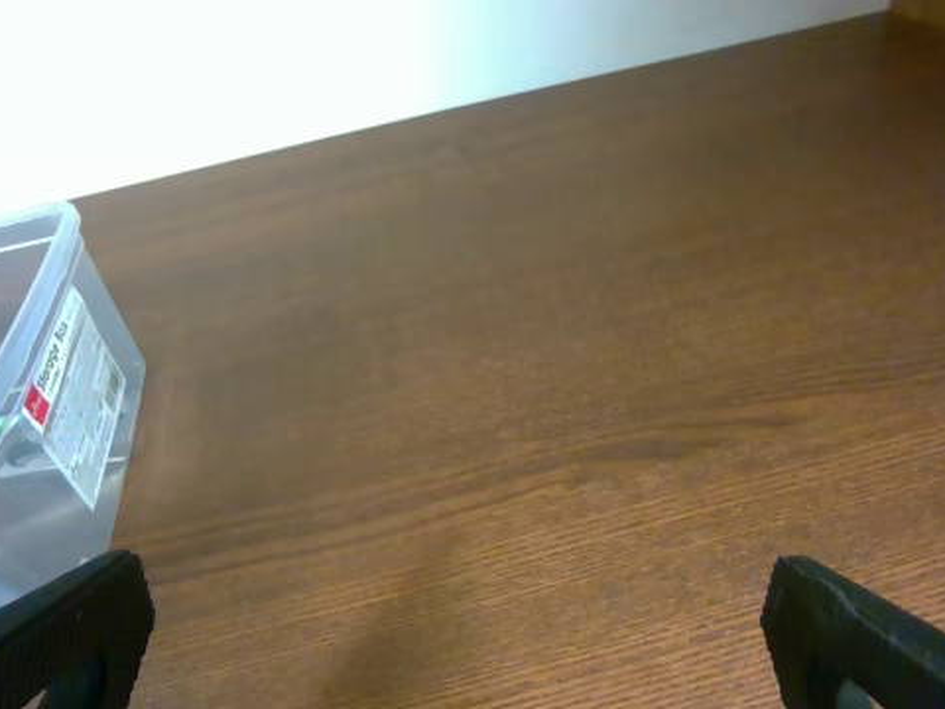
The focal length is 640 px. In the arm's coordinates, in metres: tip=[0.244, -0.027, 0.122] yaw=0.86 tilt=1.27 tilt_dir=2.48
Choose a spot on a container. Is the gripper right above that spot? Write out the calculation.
Container: at (24, 343)
Going straight down, the gripper lands: below the image
Offset right in the image ≈ -0.160 m
Offset up in the image ≈ 0.120 m
Image right, in the arm's axes = (cos(yaw), sin(yaw)) = (cos(0.86), sin(0.86)) = (0.652, 0.758)
Image up, in the arm's axes = (-sin(yaw), cos(yaw)) = (-0.758, 0.652)
Move = offset right × image right + offset up × image up = -0.160 × (0.652, 0.758) + 0.120 × (-0.758, 0.652) = (-0.195, -0.043) m
Target = tip + move = (0.244, -0.027) + (-0.195, -0.043) = (0.049, -0.070) m
Length of the move = √((-0.195)² + (-0.043)²) = 0.200 m
Lined up (within 0.02 m)? 0.200 ≥ 0.02, so no
